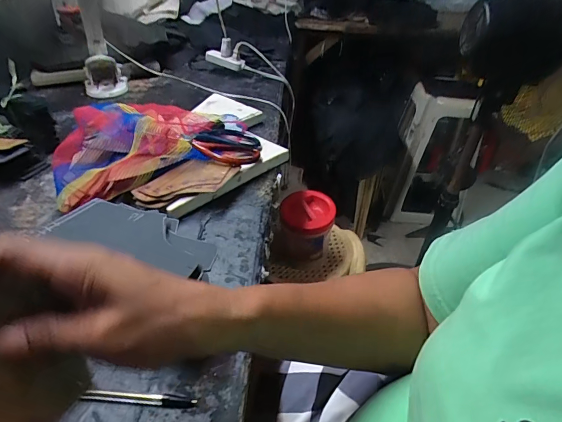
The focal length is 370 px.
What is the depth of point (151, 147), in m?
0.524
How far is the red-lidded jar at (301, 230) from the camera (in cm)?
83.6
